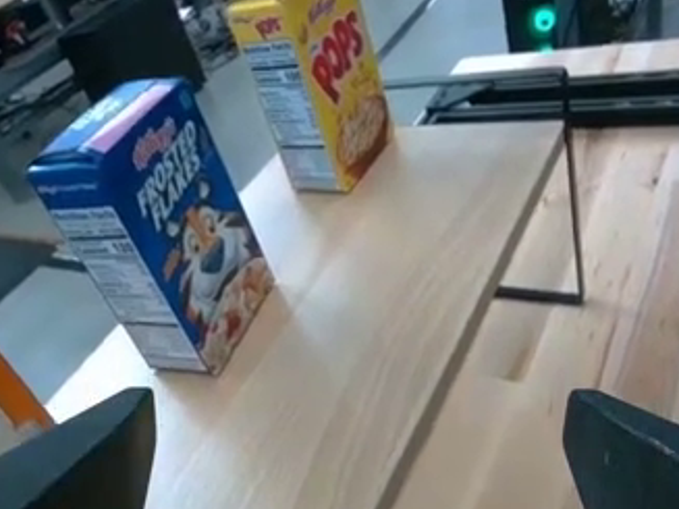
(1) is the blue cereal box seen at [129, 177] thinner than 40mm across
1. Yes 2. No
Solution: 2
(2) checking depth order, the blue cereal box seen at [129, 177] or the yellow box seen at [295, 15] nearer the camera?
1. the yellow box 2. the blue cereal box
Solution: 2
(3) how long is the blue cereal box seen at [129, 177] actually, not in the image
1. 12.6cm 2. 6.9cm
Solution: 1
